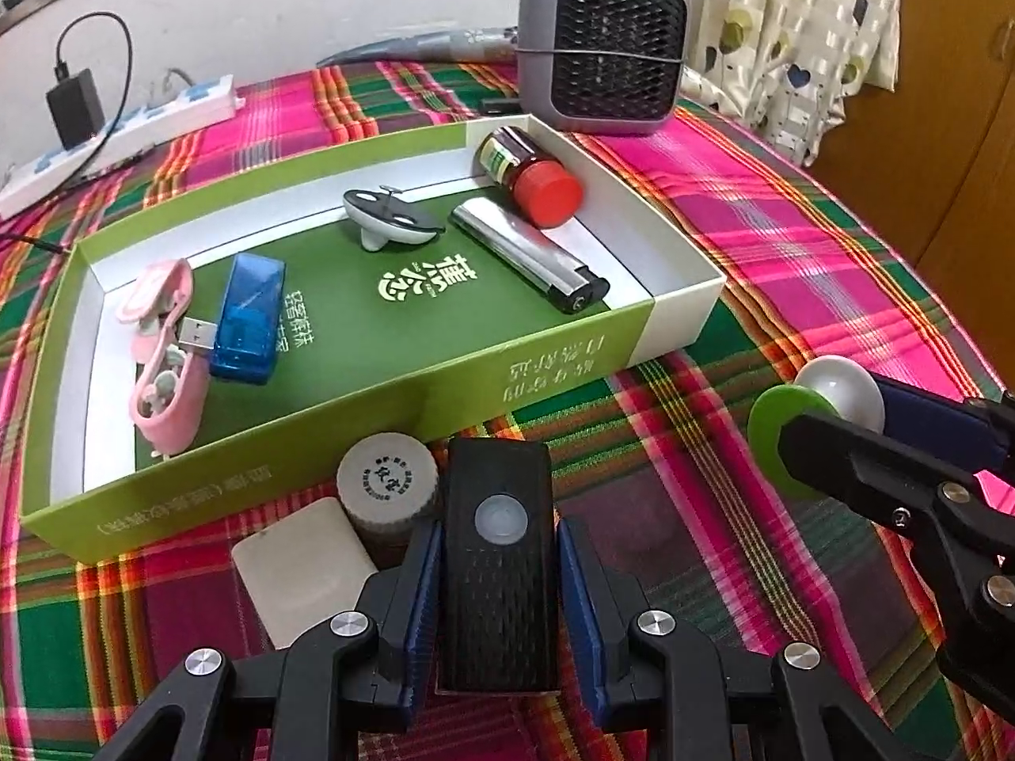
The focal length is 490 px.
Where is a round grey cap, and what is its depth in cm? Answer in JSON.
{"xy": [386, 480], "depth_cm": 12.1}
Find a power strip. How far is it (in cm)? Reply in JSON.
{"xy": [117, 139], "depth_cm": 26.6}
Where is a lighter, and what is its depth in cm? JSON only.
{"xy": [529, 253], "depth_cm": 19.0}
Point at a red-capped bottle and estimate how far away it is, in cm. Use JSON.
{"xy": [529, 180], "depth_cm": 19.9}
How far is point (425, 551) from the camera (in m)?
0.100
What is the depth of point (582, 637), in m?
0.080
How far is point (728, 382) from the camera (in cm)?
17.1
